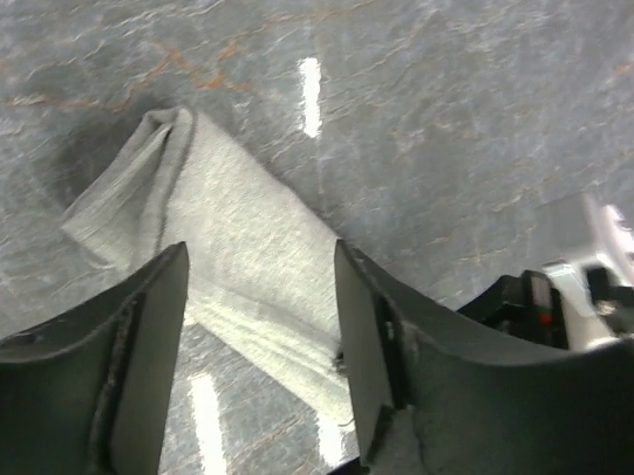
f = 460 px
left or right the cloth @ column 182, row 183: left
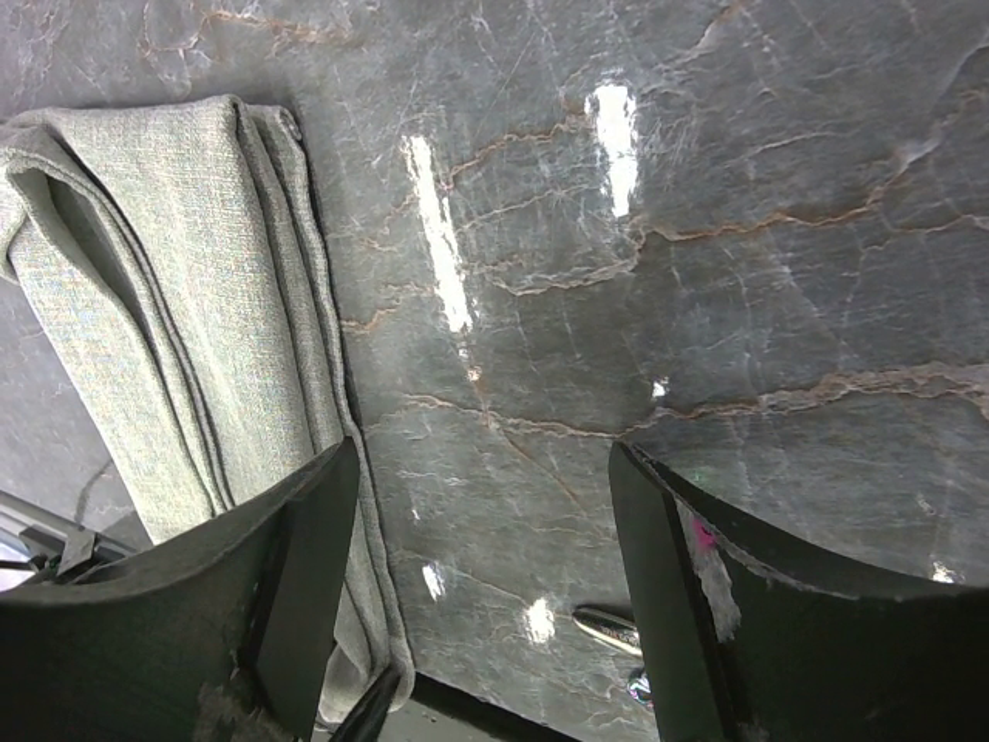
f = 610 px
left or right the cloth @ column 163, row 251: left
